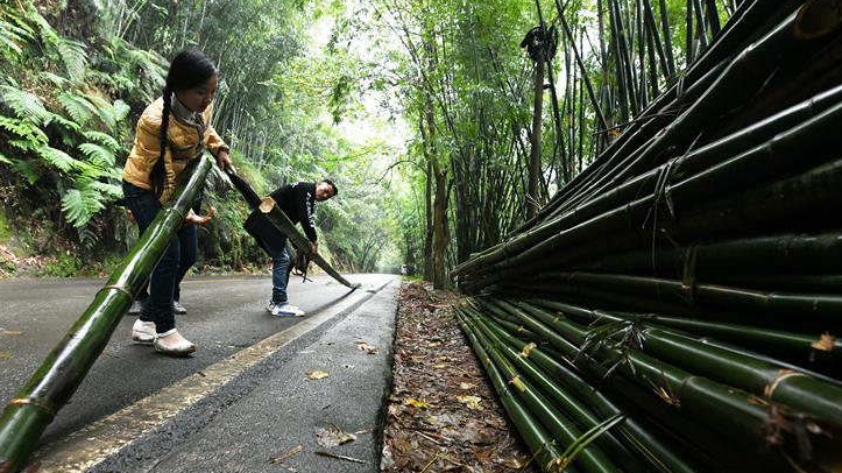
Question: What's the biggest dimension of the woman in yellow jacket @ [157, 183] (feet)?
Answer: Approximately 5.0 feet.

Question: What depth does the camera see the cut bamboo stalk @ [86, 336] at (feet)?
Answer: Approximately 4.9 feet.

